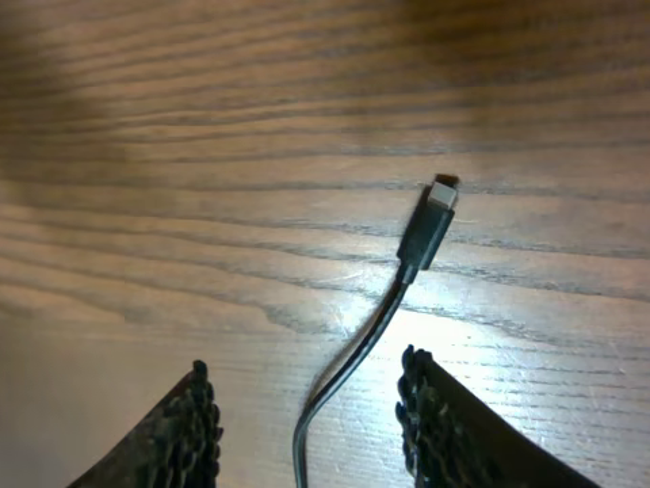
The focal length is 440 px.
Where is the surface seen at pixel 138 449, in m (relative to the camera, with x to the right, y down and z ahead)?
(-0.026, 0.029, 0.060)

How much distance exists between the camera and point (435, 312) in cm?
16.6

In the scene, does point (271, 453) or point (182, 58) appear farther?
point (271, 453)

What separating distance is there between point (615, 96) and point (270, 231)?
0.119m

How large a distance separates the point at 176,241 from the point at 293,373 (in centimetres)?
7.7

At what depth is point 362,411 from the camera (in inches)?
7.54

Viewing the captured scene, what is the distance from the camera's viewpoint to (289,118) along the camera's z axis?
156 mm

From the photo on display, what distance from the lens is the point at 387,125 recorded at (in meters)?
0.148

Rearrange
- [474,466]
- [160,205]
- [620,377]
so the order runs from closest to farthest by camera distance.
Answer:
[474,466], [620,377], [160,205]

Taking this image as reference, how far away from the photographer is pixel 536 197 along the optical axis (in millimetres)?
143

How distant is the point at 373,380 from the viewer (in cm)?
18.4

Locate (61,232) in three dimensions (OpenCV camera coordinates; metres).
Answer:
(-0.129, -0.006, 0.205)

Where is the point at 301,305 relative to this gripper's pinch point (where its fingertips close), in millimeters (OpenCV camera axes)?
(-3, -9, 87)

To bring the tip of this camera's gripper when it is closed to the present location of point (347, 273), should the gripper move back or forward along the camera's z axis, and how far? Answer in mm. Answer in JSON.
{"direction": "forward", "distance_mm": 76}

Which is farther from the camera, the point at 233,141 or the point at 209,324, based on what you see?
the point at 209,324

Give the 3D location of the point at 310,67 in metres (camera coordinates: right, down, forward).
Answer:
(-0.005, -0.060, 0.148)

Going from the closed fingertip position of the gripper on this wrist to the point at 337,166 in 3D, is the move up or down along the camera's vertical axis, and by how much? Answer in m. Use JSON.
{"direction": "up", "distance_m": 0.062}

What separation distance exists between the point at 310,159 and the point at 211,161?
41 mm

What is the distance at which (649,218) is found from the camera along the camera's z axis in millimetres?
137

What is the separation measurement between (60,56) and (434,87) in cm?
14.9

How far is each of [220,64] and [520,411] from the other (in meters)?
0.170

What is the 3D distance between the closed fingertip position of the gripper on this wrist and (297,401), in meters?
0.112

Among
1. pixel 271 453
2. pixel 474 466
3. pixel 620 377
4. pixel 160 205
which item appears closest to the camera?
pixel 474 466

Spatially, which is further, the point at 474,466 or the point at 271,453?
the point at 271,453

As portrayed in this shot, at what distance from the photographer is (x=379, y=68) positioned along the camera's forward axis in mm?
142

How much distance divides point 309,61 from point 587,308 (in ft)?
0.405

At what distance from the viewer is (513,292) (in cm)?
15.6
